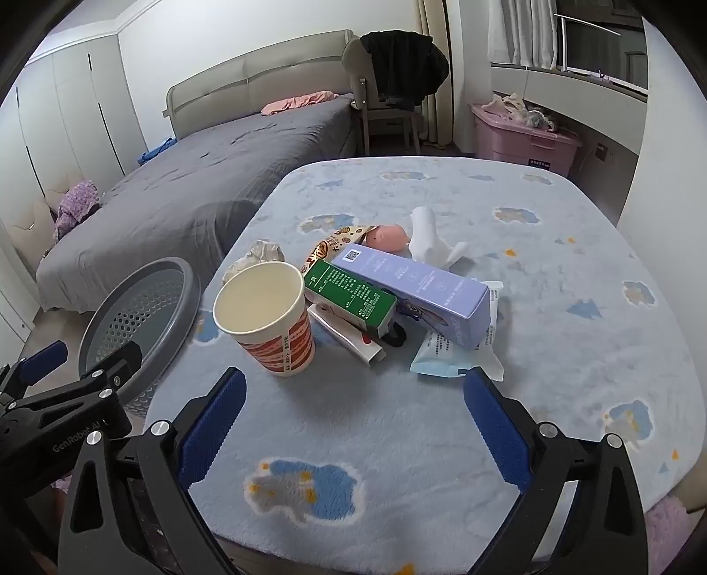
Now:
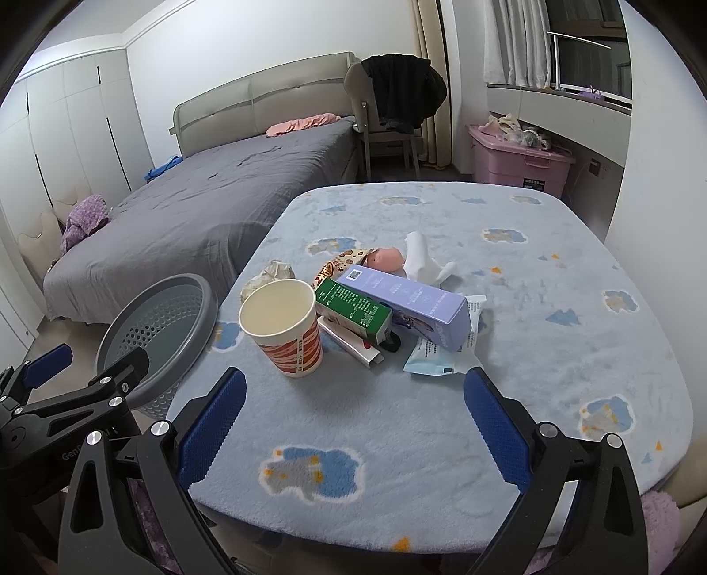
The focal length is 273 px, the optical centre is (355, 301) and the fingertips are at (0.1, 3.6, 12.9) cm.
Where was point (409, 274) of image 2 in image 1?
[416, 255]
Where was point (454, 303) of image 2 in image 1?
[474, 293]
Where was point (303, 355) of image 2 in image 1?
[290, 353]
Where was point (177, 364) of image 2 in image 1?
[156, 358]
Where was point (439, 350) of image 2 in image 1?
[452, 348]
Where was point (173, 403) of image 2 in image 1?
[153, 402]
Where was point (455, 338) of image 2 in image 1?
[474, 335]
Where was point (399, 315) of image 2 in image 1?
[405, 304]
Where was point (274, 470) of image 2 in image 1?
[260, 486]
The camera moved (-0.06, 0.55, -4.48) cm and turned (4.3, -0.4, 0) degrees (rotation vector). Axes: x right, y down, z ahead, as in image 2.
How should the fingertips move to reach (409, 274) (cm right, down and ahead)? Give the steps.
In image 1: (416, 255)
Lens distortion: small
With the camera's turn undone = (416, 255) rotated by (-4.3, 0.4, 0) degrees = (417, 276)
Shift in x = 417 − 409 = 8 px, too small to triangulate
Depth by eye ≈ 31.7 cm
Right of the camera ≈ 6.5 cm
Down from the camera ≈ -3.2 cm
From the fingertips = (right, down, depth) − fingertips = (6.5, -3.2, 31.7) − (0.1, 3.6, 12.9) = (6.4, -6.8, 18.8) cm
Would closing now pinch that exact spot? no
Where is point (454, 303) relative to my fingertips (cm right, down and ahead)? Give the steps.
In image 1: (474, 293)
Lens distortion: too large to triangulate
Depth by eye ≈ 21.6 cm
Right of the camera ≈ 8.2 cm
Down from the camera ≈ 0.1 cm
From the fingertips = (right, down, depth) − fingertips = (8.2, 0.1, 21.6) − (0.1, 3.6, 12.9) = (8.1, -3.5, 8.7) cm
Would closing now pinch that exact spot? no
